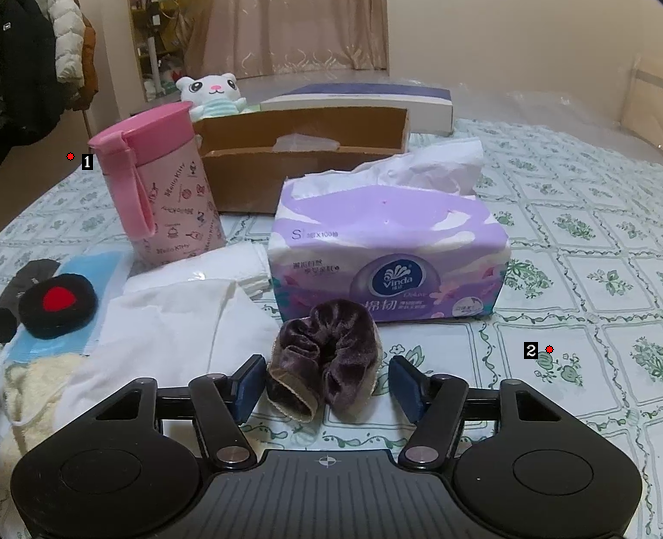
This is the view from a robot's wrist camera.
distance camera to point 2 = 16.5 centimetres
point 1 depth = 113.6 centimetres
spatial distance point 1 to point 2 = 184.6 centimetres
